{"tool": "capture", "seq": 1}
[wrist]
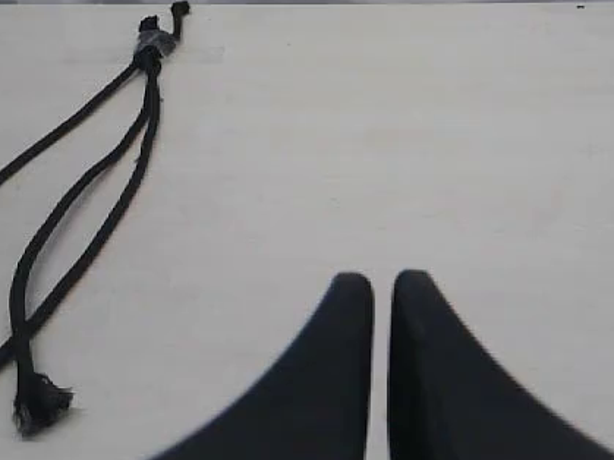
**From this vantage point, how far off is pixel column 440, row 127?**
I'd say 50.4 cm.

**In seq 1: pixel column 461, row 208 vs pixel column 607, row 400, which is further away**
The farther one is pixel column 461, row 208.

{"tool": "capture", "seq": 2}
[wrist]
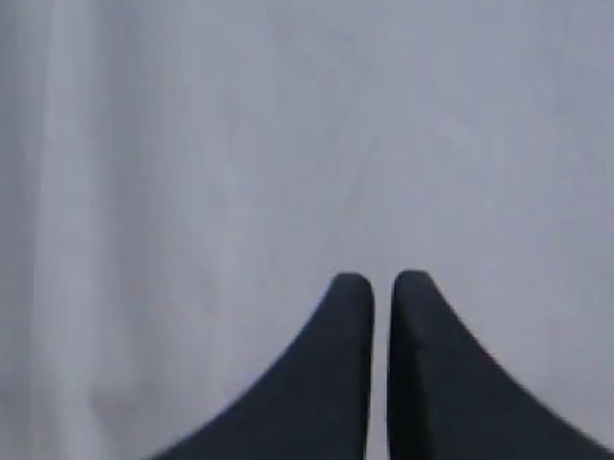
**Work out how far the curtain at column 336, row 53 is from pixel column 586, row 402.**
38.9 cm

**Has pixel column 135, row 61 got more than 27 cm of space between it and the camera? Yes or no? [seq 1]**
yes

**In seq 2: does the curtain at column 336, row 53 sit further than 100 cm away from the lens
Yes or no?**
no

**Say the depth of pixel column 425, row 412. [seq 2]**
Around 7.7 cm.

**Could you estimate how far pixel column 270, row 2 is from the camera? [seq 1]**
About 70.5 cm from the camera.

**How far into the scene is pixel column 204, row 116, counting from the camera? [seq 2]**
Estimated at 65.4 cm.

